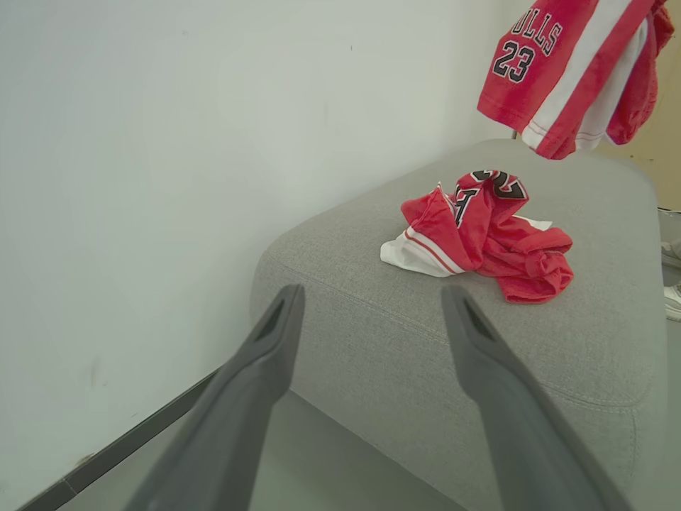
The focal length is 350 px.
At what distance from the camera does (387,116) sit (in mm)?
790

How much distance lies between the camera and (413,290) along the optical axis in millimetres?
404

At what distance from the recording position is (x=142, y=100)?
43.4cm

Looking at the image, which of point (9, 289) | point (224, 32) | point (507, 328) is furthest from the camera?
point (224, 32)

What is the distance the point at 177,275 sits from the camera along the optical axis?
22.14 inches

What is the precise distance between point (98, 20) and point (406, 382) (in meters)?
0.510

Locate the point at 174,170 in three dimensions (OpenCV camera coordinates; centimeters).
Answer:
(-22.5, -11.6, 49.8)

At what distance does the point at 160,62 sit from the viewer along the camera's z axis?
1.413 ft

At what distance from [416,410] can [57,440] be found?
0.500m

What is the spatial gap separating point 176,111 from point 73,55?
0.392 feet

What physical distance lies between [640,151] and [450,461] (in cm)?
173.0

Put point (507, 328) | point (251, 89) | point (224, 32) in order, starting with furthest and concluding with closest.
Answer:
1. point (251, 89)
2. point (224, 32)
3. point (507, 328)

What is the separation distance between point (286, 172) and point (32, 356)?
1.428ft

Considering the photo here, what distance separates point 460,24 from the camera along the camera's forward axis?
34.18 inches

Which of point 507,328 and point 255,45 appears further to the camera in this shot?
point 255,45

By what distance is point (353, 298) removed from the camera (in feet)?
1.401

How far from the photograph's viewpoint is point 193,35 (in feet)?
1.454

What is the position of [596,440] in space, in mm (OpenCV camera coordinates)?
(222, 163, 278)

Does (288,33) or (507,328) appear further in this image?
(288,33)

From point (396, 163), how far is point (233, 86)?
1.618 ft

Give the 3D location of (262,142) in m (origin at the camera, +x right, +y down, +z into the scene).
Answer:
(-0.125, -0.185, 0.583)

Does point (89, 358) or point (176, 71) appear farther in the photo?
point (89, 358)

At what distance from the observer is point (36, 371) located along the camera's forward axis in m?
0.460
